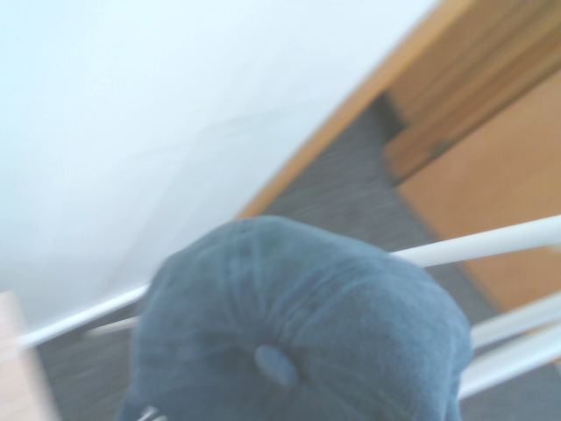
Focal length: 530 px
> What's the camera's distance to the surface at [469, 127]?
1810 mm
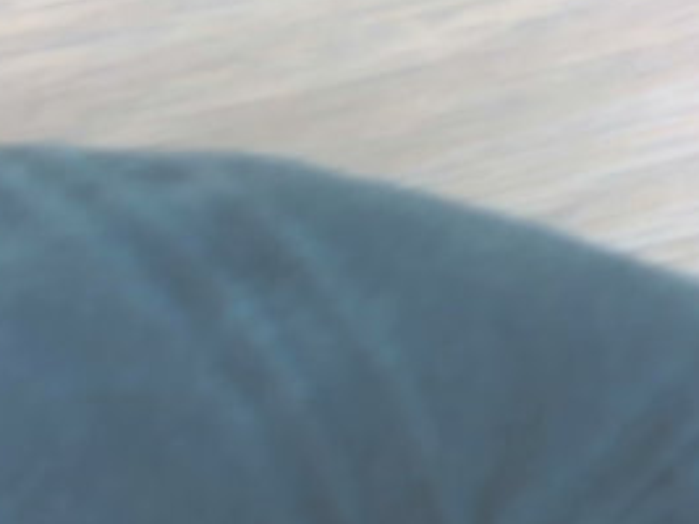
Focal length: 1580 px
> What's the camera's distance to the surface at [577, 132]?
193 mm
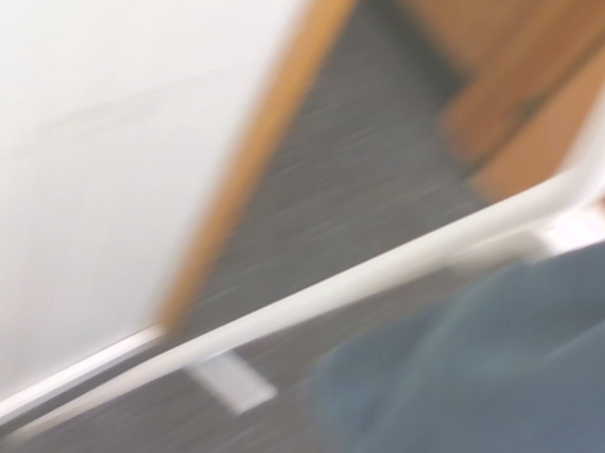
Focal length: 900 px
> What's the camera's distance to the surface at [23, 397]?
1354 mm
